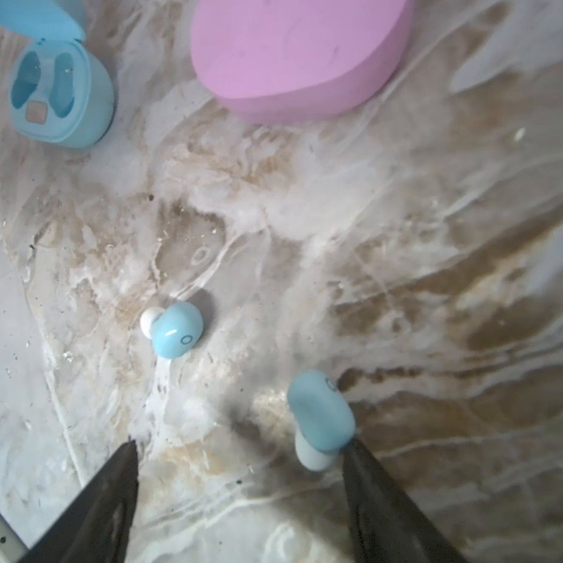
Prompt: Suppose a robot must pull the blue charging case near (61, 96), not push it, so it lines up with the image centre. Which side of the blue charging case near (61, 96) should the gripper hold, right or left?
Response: Right

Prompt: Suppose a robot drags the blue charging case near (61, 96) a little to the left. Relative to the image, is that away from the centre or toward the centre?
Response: Away from the centre

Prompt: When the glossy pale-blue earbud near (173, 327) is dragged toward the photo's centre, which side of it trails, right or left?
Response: Left

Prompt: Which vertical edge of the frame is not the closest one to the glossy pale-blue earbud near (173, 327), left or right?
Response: Right

